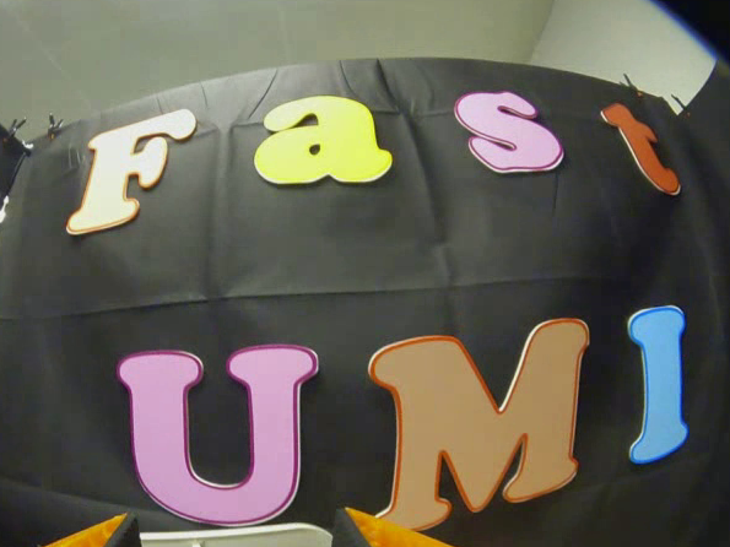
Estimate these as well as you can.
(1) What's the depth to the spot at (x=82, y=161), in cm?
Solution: 65.3
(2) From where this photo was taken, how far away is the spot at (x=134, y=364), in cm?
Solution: 48.6
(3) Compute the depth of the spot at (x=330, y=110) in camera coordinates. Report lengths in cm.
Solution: 66.0
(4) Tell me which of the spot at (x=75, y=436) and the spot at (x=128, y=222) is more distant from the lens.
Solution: spot at (x=128, y=222)
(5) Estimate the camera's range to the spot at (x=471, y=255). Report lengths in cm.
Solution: 54.0
